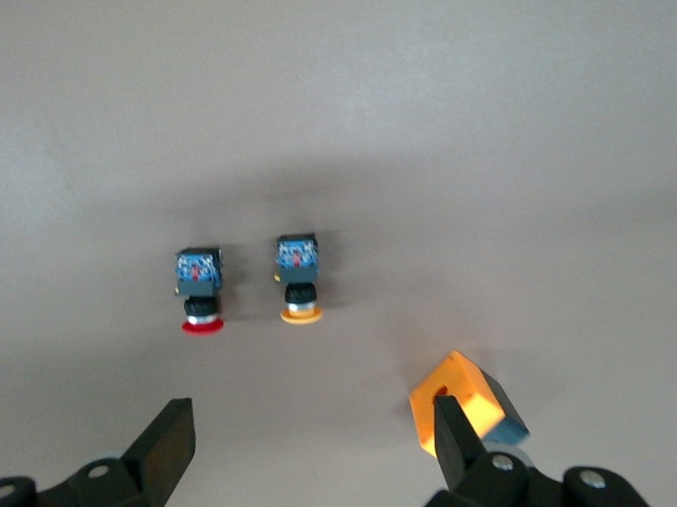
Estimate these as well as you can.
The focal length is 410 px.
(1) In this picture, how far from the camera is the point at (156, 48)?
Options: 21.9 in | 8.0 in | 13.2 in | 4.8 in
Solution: 13.2 in
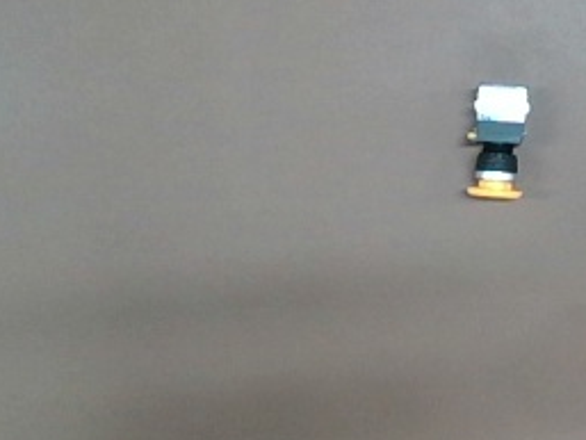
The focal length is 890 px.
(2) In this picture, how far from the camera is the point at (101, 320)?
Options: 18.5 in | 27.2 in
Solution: 27.2 in
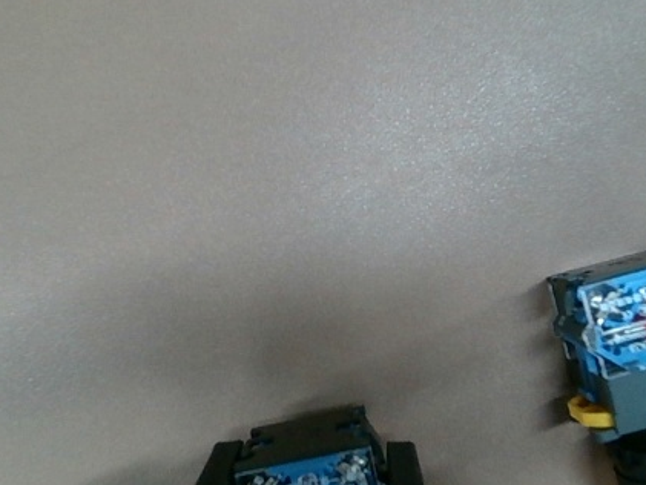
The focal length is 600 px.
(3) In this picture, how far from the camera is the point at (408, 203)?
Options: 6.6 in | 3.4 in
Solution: 6.6 in
